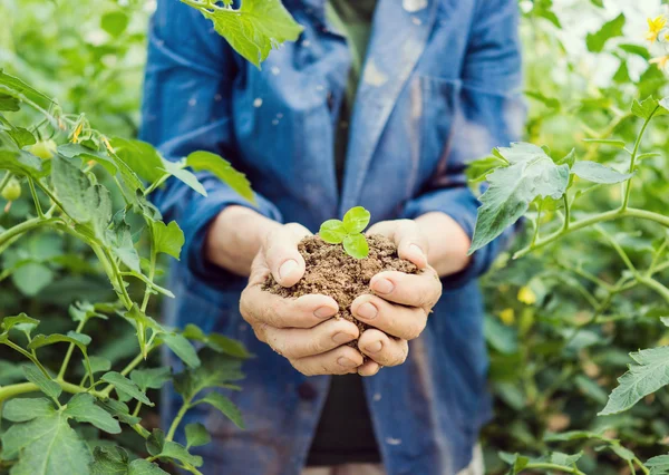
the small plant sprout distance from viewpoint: 65.9 centimeters
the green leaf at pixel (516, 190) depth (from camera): 58.3 centimeters
